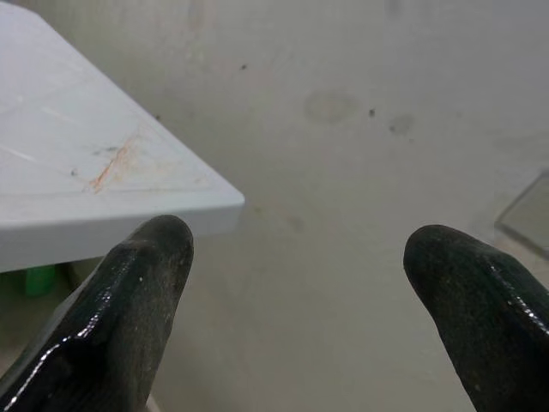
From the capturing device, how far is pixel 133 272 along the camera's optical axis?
6.8 centimetres

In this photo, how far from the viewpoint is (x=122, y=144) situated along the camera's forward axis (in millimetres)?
443

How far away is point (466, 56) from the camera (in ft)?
1.234

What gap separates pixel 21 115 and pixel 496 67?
528 mm

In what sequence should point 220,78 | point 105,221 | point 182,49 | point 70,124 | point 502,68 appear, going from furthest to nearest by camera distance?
point 182,49 > point 220,78 > point 70,124 > point 502,68 > point 105,221

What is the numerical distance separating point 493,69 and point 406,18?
12.2 centimetres

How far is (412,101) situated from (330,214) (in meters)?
0.180

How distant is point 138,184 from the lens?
1.251ft

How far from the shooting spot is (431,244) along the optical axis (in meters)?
0.090

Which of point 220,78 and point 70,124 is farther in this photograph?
point 220,78

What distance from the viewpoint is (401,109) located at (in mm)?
423

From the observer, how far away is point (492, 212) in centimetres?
36.8

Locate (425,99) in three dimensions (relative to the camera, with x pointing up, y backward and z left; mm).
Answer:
(126, -405, -169)

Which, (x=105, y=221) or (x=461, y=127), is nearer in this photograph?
(x=105, y=221)

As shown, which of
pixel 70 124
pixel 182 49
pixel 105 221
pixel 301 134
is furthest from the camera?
pixel 182 49

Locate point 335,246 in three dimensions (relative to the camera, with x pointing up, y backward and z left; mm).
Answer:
(-56, -493, -78)

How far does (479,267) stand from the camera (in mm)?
74

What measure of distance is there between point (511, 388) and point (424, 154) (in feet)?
1.248

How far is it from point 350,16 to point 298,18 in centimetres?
8.9

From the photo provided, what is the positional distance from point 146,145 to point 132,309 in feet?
1.465

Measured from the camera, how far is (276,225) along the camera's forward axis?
559mm

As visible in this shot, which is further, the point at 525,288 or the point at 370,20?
the point at 370,20

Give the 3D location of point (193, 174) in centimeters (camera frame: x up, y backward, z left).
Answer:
(4.3, -45.5, 11.4)
